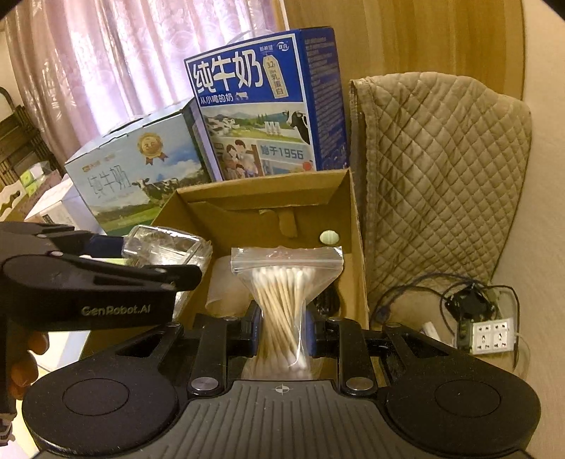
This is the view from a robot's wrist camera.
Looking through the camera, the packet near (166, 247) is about 20 cm away.
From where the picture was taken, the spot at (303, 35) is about 22 cm away.
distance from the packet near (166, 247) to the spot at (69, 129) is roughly 180 cm
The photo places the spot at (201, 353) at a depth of 7 cm.
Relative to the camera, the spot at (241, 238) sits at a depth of 35 cm.
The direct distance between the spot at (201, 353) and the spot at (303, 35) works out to 31 cm.
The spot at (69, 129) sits 119 cm from the camera.
